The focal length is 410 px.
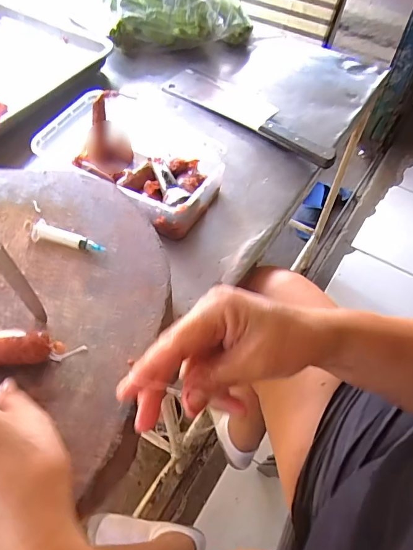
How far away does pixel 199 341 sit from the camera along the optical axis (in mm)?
258

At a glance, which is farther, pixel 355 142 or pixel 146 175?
pixel 355 142

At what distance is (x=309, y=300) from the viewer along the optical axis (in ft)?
1.88

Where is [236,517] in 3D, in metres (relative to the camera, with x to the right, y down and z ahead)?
(0.069, 0.550, 0.932)

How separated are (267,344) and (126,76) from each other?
2.350 feet

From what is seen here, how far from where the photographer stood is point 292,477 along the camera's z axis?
50.9cm

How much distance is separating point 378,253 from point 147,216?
3.610ft

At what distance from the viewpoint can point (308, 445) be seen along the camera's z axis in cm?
49.7

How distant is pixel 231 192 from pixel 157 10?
0.43 m

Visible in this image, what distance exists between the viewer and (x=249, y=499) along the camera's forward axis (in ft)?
3.12

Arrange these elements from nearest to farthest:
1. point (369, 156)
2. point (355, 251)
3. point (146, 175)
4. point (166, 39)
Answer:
point (146, 175) → point (166, 39) → point (355, 251) → point (369, 156)

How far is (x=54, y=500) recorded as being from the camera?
0.25m

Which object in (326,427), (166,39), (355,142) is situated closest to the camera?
(326,427)

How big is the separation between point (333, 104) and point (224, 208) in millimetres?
321

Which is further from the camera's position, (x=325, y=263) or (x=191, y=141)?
(x=325, y=263)

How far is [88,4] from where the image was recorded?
0.83 meters

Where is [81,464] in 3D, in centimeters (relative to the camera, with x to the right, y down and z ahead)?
(-9.9, 15.1, 32.7)

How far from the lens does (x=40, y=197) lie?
503 mm

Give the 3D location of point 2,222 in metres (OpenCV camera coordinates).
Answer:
(-0.239, -0.061, 0.483)

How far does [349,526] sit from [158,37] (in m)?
0.90

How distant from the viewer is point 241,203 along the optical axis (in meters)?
0.64

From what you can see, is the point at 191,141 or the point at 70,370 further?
the point at 191,141

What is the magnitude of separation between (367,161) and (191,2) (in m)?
1.23
